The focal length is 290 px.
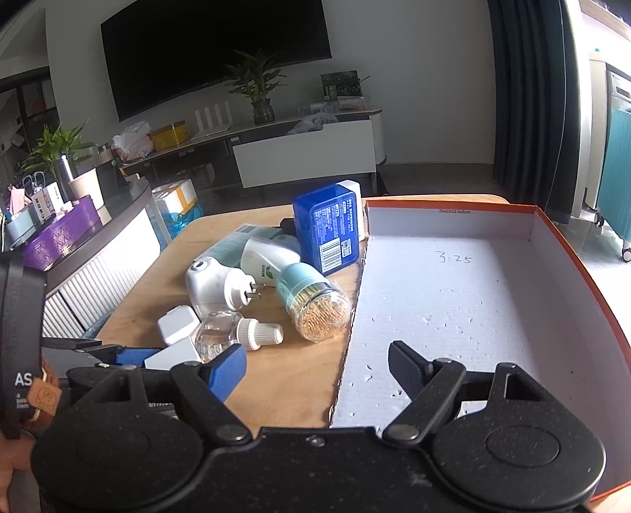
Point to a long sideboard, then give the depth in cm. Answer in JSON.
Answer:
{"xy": [276, 130], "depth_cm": 117.2}

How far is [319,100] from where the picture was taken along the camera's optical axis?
1.345 meters

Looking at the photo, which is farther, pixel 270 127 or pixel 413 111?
pixel 413 111

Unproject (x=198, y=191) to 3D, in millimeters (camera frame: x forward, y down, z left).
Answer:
(1383, -437, 608)

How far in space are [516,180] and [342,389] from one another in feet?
4.548

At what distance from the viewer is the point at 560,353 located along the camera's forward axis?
0.176 metres

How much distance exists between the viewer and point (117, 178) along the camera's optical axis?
2.222ft

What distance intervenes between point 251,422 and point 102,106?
86.15 inches

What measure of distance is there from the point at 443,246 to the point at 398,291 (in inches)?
3.78

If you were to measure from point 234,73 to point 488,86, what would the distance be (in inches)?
52.00

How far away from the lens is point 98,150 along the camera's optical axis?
1.281 meters

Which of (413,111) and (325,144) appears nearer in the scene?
(325,144)

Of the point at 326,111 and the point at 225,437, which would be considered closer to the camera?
the point at 225,437

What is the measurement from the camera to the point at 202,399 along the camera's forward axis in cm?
6.8

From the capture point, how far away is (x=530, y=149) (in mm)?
931

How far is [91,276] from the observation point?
48.8 centimetres

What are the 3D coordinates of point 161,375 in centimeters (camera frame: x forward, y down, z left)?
(8.2, 3.2, 5.0)

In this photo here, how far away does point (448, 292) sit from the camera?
260 mm
